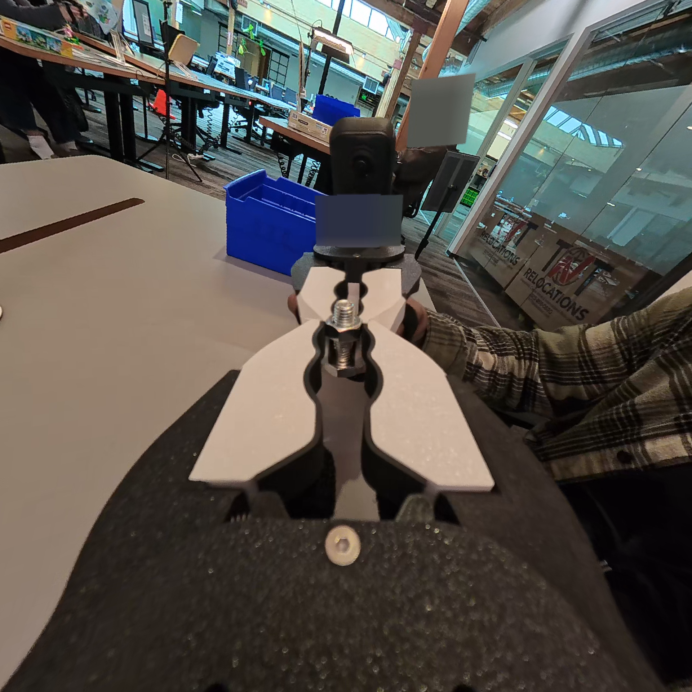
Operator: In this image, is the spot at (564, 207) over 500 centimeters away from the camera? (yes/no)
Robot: No.
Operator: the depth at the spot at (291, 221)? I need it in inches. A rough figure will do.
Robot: It's 17 inches away.
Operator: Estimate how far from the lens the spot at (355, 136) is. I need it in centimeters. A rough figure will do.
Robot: Close to 19 centimeters.
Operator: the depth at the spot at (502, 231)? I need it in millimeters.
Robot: Its depth is about 3415 millimeters.
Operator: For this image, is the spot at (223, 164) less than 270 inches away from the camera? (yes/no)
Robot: Yes.
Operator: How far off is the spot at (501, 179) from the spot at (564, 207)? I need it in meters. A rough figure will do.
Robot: I'd say 1.09 meters.
